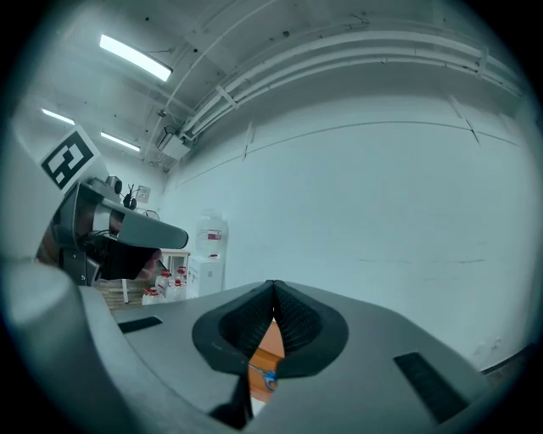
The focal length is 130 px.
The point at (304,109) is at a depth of 1.197 meters.
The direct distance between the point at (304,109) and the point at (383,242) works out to 1.535 meters.
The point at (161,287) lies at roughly 1.007 meters from the camera.
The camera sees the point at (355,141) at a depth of 0.852 meters.
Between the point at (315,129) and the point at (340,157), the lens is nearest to the point at (340,157).
